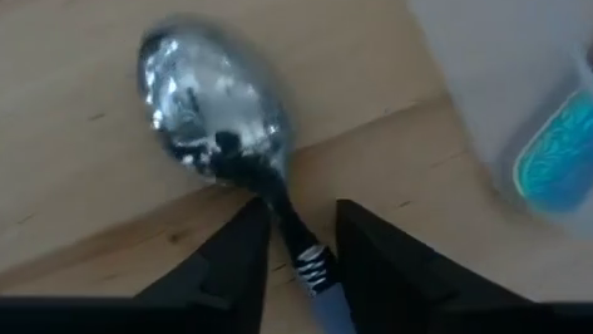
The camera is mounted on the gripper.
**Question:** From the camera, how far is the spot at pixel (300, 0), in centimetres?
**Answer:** About 9.8 cm.

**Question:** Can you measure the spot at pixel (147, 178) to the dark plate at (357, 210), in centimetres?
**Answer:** I don't see the dark plate anywhere in the frame.

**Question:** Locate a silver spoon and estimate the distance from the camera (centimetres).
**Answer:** (209, 109), 8.5 cm

